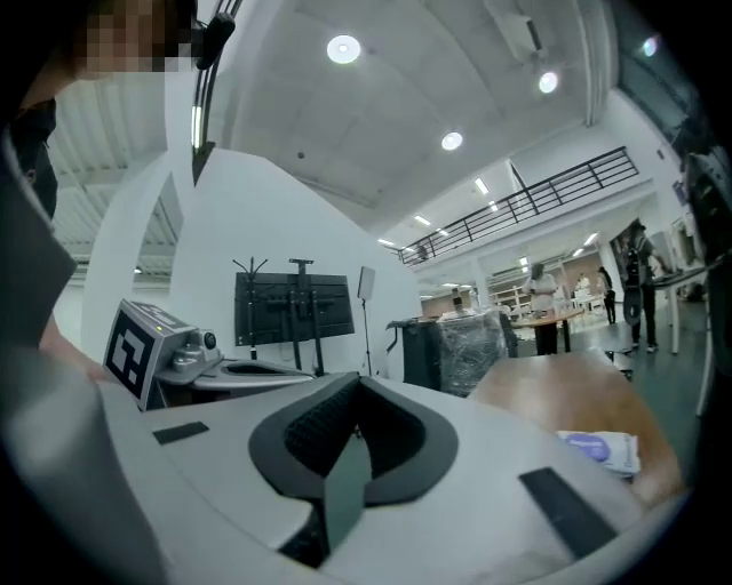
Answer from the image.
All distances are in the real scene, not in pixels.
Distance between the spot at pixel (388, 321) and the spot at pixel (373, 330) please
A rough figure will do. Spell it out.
Thirty-seven centimetres
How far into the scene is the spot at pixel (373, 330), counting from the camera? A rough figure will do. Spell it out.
Two hundred thirty-two centimetres
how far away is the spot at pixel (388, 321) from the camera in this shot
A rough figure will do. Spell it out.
Two hundred fifty-nine centimetres
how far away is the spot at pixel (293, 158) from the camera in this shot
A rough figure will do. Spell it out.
Three hundred eighty-two centimetres
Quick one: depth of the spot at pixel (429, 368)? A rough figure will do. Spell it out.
One hundred eighty-six centimetres
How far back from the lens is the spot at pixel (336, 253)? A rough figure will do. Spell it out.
Two hundred thirty-five centimetres
